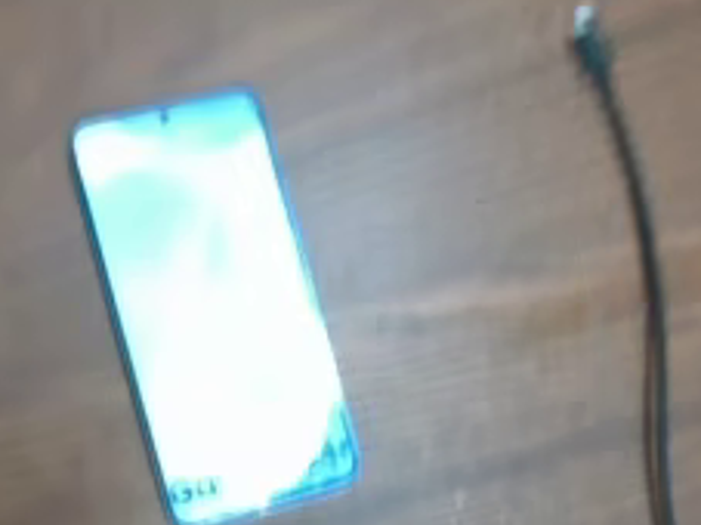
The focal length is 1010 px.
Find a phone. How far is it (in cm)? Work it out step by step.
Pixel: (223, 335)
Edges: (157, 106), (270, 507)
Apparent size = √((270 - 157)² + (507 - 106)²) = 417 px
Actual size ≈ 15.9 cm
Distance = focal length · actual size / apparent size = 1010 · 15.9 / 417 = 38.5 cm
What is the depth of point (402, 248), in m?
0.405
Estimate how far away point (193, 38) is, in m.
0.394
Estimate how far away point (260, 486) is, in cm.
38.1
